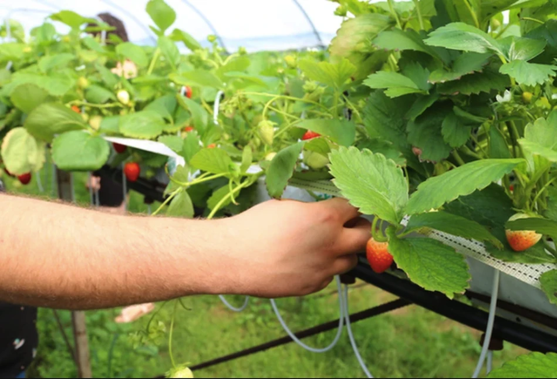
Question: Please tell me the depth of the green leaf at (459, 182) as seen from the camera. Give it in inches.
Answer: The green leaf at (459, 182) sits about 25.2 inches away.

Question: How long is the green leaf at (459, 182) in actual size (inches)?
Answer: About 3.9 inches.

